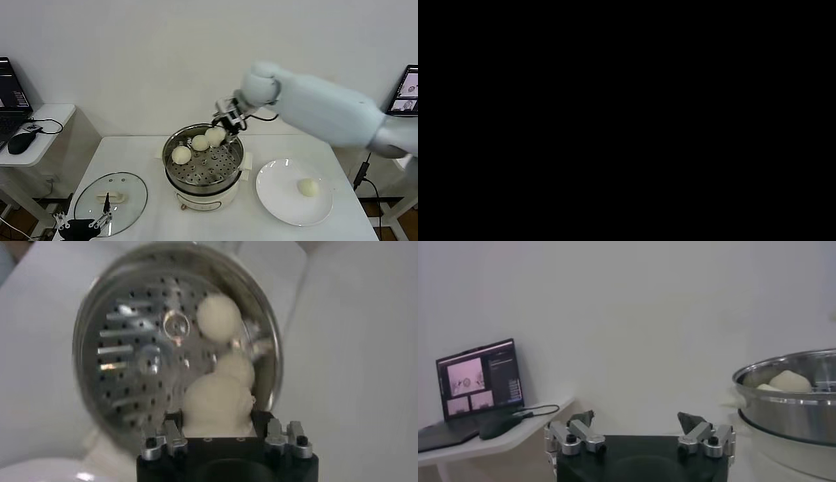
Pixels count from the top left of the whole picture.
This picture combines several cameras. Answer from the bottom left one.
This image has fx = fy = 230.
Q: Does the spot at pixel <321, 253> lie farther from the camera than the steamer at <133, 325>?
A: yes
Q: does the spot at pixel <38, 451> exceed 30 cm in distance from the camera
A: yes
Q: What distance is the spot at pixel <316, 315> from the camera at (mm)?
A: 634
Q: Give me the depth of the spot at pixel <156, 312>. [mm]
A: 357
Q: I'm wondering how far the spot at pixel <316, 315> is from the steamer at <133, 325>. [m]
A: 0.509
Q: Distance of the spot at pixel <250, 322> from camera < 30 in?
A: yes
